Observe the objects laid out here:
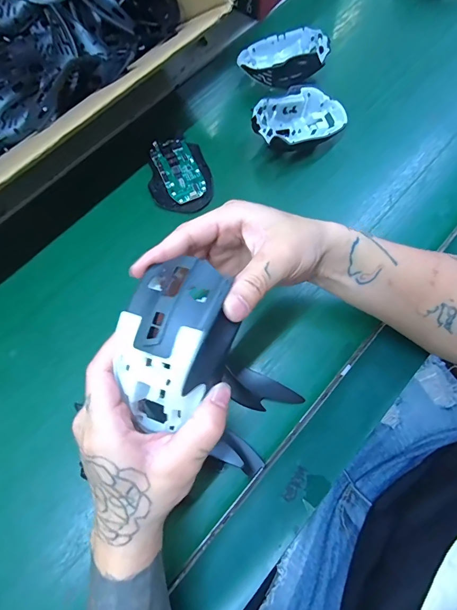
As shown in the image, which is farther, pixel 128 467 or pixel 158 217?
pixel 158 217

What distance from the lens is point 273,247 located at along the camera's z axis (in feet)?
0.724

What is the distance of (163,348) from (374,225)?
0.300 meters

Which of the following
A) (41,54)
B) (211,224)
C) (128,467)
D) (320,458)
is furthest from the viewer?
(41,54)

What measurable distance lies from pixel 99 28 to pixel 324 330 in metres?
0.411

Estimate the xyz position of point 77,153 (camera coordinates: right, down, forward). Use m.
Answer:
(-0.195, -0.196, 0.434)

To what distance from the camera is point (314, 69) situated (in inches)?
16.74

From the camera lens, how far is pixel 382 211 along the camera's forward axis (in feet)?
1.273

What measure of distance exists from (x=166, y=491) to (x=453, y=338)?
256mm

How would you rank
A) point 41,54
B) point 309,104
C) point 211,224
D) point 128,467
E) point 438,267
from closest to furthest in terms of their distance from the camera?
point 128,467 → point 211,224 → point 438,267 → point 41,54 → point 309,104

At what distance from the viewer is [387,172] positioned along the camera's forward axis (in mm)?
410

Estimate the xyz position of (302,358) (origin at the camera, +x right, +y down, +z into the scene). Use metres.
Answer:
(0.077, 0.055, 0.348)

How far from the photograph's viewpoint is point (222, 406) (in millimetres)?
208

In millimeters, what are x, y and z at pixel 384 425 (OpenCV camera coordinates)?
(198, 154, 429)

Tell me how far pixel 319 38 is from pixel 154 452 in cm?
51.5

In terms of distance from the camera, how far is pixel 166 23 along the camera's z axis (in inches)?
14.54

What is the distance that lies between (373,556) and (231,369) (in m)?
0.275

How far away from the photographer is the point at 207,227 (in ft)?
0.757

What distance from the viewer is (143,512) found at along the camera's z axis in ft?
0.658

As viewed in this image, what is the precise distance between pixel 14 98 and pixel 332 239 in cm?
38.5

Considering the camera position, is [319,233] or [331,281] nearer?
[319,233]

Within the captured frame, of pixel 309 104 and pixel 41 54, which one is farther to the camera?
pixel 309 104

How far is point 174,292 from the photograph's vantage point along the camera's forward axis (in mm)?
204
